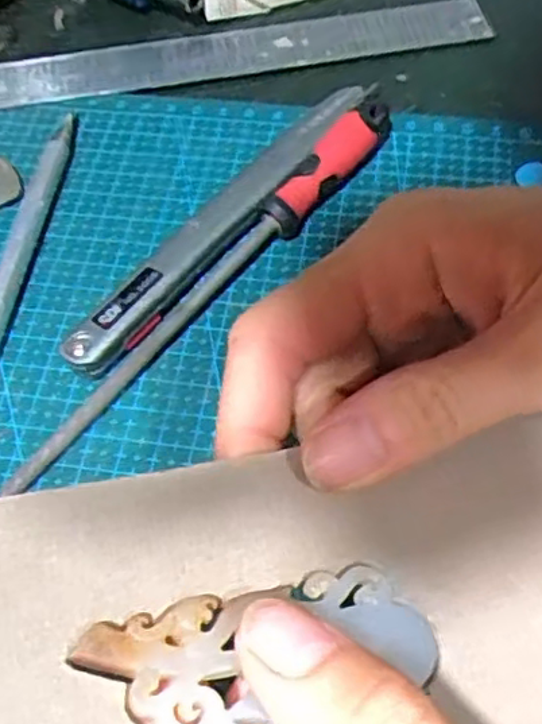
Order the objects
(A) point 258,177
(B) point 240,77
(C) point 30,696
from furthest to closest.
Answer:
(B) point 240,77
(A) point 258,177
(C) point 30,696

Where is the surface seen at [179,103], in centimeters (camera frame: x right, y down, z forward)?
(-3.4, -9.8, 29.4)

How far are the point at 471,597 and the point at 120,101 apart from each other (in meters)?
0.229

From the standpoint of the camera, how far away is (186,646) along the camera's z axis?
0.439 ft

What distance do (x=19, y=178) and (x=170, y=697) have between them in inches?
8.18

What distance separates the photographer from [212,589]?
143mm

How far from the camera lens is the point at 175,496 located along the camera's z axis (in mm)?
152

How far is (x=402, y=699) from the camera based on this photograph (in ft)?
0.386

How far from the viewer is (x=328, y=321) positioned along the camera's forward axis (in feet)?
0.549

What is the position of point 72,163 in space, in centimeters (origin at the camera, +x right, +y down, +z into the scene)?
(-7.2, -7.2, 28.3)

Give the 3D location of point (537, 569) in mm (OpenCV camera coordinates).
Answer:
(58, 45, 164)

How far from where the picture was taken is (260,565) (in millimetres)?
149

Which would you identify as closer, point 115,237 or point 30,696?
point 30,696

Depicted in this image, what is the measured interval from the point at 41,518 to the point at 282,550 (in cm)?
4.6

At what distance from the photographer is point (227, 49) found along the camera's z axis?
1.010 ft

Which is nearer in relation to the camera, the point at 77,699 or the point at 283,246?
the point at 77,699

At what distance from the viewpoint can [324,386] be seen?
0.581 ft

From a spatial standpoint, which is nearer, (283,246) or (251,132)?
(283,246)

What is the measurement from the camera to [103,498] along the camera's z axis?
0.147 metres

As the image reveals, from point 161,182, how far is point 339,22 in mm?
108

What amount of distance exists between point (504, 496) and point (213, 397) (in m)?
0.093

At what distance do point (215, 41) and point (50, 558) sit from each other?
0.786ft

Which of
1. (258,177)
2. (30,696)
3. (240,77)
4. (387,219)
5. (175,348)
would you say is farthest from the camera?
(240,77)
